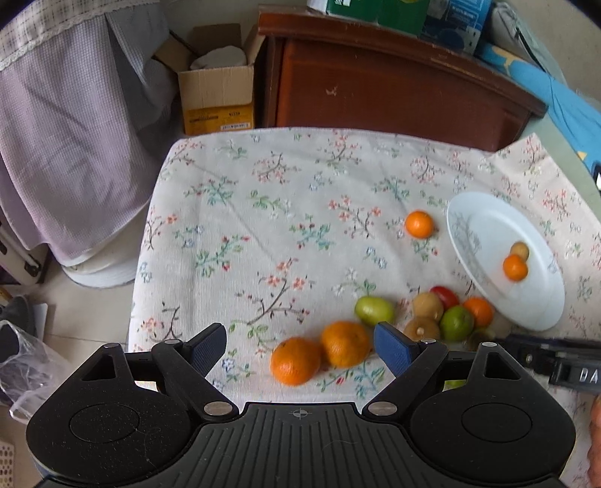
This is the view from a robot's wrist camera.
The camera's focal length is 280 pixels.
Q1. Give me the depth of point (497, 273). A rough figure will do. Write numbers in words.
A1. Twenty-six centimetres

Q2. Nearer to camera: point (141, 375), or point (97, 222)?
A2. Point (141, 375)

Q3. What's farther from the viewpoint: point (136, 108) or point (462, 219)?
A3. Point (136, 108)

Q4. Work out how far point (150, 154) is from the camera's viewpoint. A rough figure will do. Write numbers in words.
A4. Forty centimetres

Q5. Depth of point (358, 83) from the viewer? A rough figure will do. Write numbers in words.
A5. Thirty centimetres

